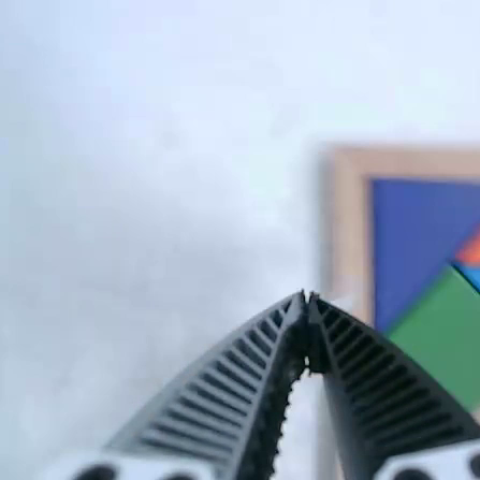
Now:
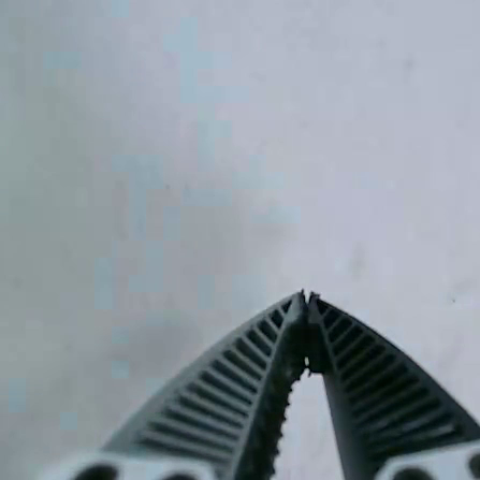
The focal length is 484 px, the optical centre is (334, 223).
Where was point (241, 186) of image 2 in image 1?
[22, 104]
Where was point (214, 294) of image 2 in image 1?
[38, 219]
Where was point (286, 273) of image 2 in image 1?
[101, 172]
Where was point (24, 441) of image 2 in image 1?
out of view
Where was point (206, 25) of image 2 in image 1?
out of view
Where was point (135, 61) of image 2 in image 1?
out of view
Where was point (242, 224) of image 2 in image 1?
[38, 142]
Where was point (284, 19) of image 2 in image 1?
out of view
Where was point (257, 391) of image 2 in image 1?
on the gripper
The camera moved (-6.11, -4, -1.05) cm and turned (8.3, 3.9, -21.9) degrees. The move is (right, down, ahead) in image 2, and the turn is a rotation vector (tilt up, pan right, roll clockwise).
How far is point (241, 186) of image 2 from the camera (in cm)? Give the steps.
Match in image 1: (22, 104)
Lens distortion: small
Corrected for the turn = (22, 104) rotated by (-8.3, -3.9, 21.9) degrees = (44, 58)
Disparity in x = 44 - 241 = -197 px
Pixels from centre = 44 - 334 = -290 px
Depth = (focal length × move right - pixels from centre × move ahead) / disparity = (484 × (-6.11) - (-290) × (-1.05)) / (-197) = (-2957.24 - 304.5) / (-197) = -3261.74 / (-197) = 16.6 cm
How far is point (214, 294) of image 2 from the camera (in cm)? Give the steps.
Match in image 1: (38, 219)
Lens distortion: small
Corrected for the turn = (38, 219) rotated by (-8.3, -3.9, 21.9) degrees = (5, 168)
Disparity in x = 5 - 214 = -209 px
Pixels from centre = 5 - 334 = -329 px
Depth = (focal length × move right - pixels from centre × move ahead) / disparity = (484 × (-6.11) - (-329) × (-1.05)) / (-209) = (-2957.24 - 345.45) / (-209) = -3302.69 / (-209) = 15.8 cm
